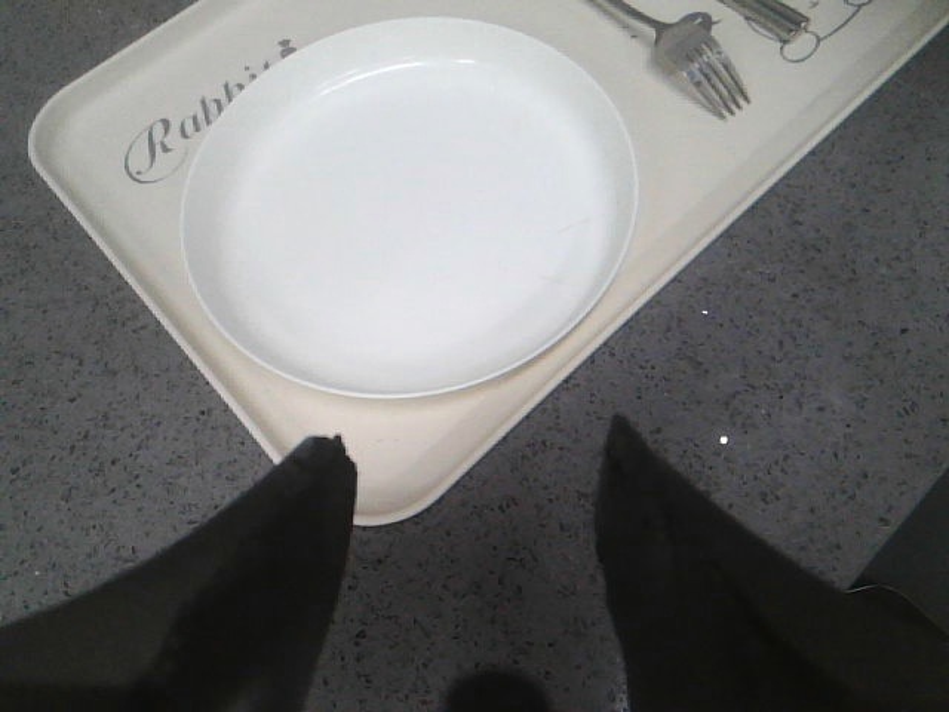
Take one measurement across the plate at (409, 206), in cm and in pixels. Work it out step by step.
Physical size ~ 18.2 cm
Opposite edges: (183, 207), (635, 207)
Apparent size = 635 - 183 = 452 px
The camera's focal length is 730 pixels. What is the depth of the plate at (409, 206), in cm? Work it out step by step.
Distance from the camera = focal length * physical size / apparent size = 730 * 18.2 / 452 = 29.4 cm
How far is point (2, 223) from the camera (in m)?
0.330
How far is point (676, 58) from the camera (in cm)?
32.5
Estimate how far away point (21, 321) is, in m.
0.306
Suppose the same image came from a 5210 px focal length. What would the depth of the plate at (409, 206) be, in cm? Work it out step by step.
Distance from the camera = focal length * physical size / apparent size = 5210 * 18.2 / 452 = 209.8 cm
